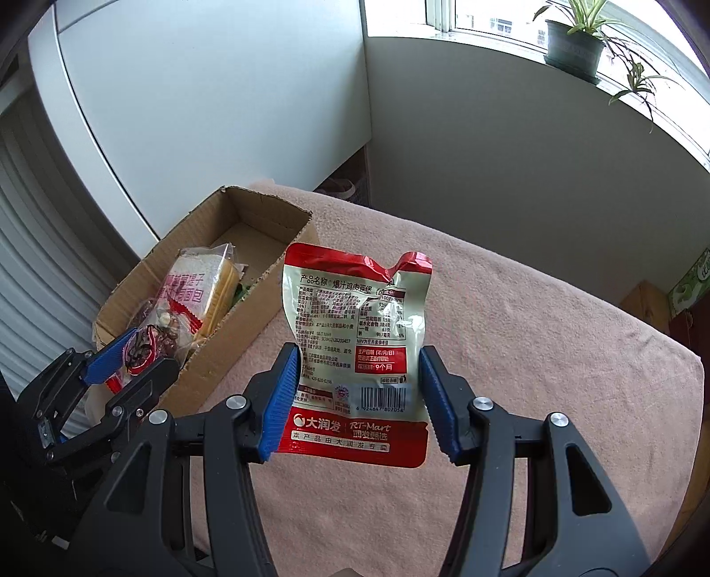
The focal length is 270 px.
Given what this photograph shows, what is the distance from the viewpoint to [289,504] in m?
0.159

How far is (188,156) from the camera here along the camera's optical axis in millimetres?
303

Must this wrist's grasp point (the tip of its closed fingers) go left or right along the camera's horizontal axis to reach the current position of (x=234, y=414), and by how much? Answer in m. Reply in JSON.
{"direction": "left", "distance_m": 0.038}

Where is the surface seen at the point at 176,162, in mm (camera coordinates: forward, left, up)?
(291, 247, 162)

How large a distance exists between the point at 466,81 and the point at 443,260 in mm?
490

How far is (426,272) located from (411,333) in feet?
0.093

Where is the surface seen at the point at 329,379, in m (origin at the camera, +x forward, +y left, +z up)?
(0.110, 0.011, -0.042)

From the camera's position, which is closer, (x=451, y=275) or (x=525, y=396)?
(x=525, y=396)

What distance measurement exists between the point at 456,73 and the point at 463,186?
0.317 m

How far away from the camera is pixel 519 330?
229 mm

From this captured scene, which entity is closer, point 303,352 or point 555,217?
point 303,352

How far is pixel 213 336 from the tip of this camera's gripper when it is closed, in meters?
0.127

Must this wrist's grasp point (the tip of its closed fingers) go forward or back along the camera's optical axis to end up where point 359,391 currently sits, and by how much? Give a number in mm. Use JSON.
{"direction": "back", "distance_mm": 23}

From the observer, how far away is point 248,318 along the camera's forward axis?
0.732 ft

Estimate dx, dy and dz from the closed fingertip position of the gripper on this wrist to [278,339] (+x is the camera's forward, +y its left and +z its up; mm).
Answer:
(122, 75, -20)

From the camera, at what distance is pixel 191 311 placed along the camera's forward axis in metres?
0.209

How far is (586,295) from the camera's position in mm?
237

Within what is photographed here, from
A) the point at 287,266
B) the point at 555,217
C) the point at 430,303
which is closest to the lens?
the point at 287,266

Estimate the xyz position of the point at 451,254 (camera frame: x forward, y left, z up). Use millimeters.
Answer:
(290, -105, 29)

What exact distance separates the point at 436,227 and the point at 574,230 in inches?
17.56

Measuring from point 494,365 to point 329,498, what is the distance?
180 millimetres

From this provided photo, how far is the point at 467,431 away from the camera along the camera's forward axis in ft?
0.220

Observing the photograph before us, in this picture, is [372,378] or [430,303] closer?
[372,378]

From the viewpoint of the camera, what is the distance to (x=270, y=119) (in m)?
0.401

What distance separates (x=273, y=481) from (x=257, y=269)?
0.734ft

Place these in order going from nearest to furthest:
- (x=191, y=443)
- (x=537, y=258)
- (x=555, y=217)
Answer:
1. (x=191, y=443)
2. (x=555, y=217)
3. (x=537, y=258)

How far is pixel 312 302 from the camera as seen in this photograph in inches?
4.80
